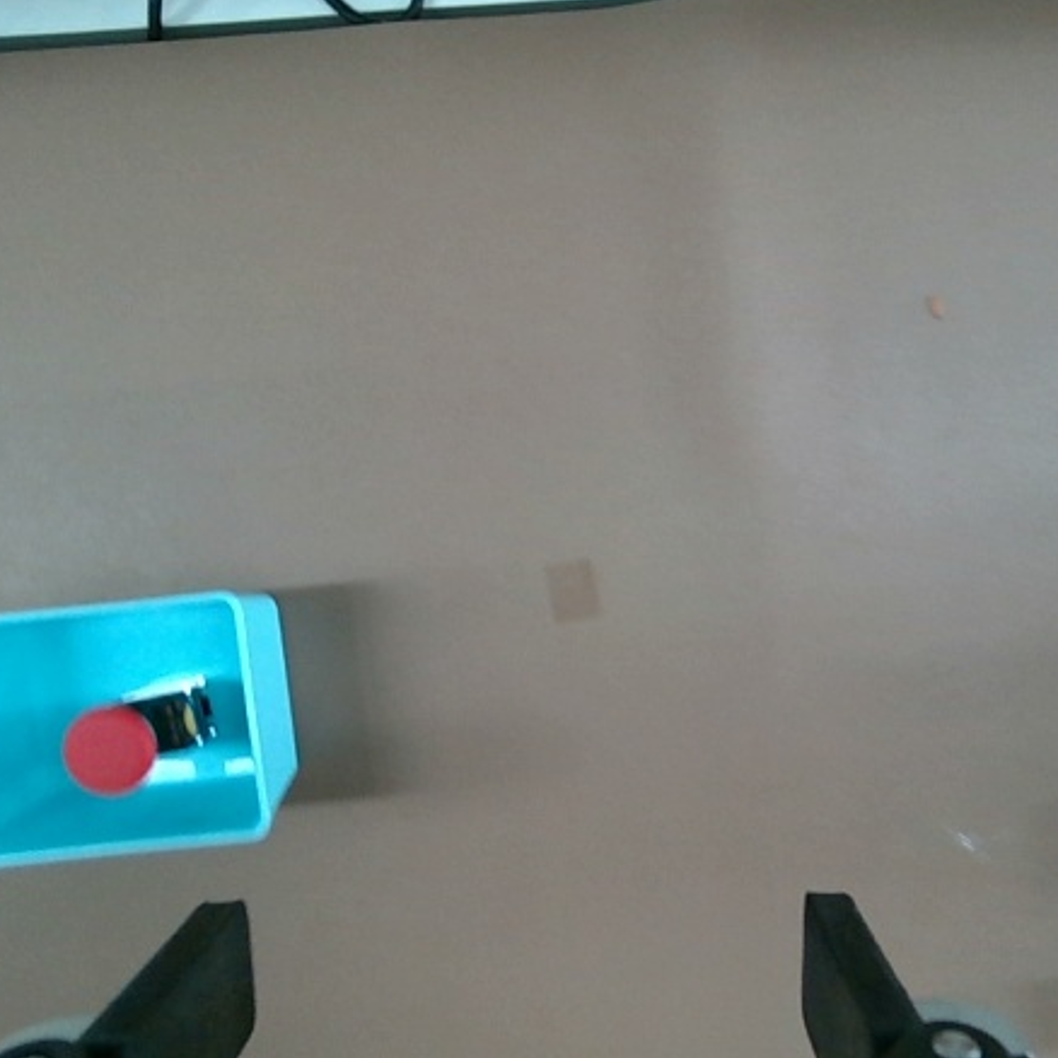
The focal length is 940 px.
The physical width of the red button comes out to 4 cm.
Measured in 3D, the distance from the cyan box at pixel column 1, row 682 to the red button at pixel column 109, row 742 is 10 cm.
